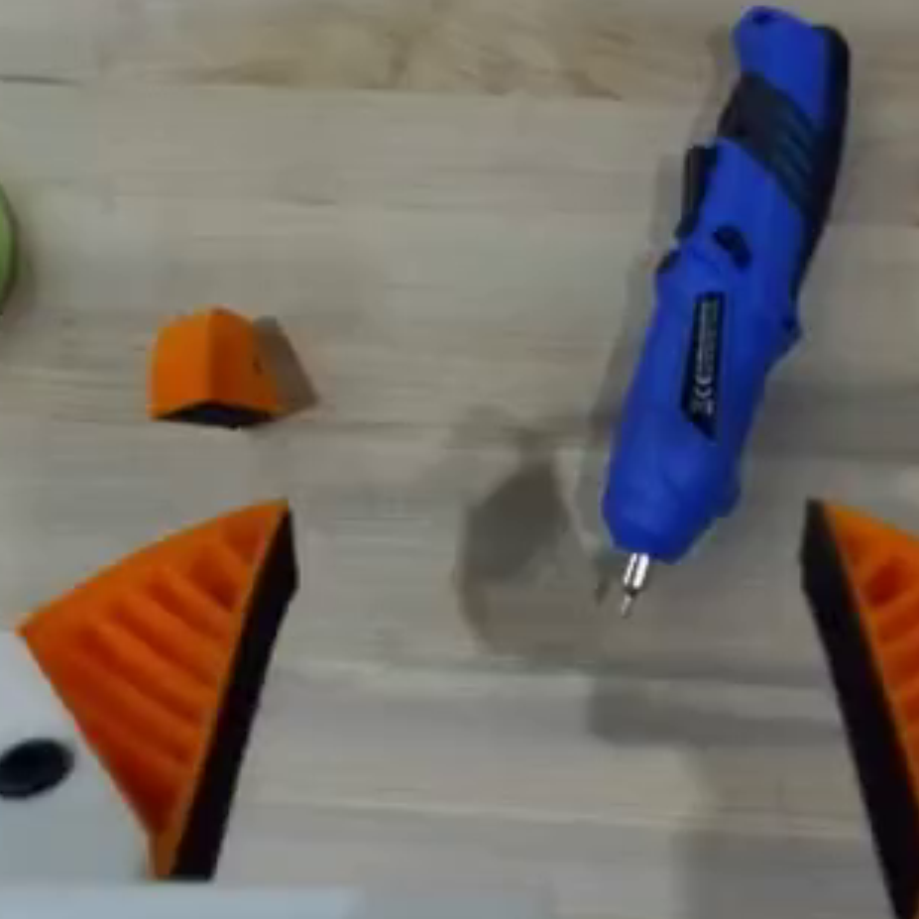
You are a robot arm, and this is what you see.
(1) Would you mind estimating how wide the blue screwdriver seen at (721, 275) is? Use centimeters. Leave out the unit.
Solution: 5.3
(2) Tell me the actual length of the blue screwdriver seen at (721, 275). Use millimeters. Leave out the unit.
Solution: 201
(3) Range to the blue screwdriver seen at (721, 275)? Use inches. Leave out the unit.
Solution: 15.2
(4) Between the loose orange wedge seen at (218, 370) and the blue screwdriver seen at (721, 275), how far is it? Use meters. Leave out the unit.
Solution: 0.177
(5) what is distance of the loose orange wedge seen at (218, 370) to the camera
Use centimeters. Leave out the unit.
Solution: 36.3
